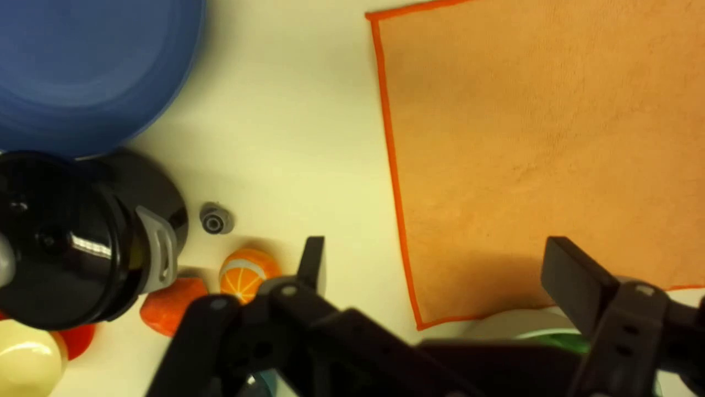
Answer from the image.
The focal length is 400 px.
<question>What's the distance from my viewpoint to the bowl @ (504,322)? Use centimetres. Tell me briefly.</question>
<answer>It's about 32.9 cm away.</answer>
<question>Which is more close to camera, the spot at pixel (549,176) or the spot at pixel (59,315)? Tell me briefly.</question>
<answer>The spot at pixel (59,315) sits closer.</answer>
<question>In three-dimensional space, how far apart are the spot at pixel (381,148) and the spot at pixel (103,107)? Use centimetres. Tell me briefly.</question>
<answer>They're about 22.4 cm apart.</answer>
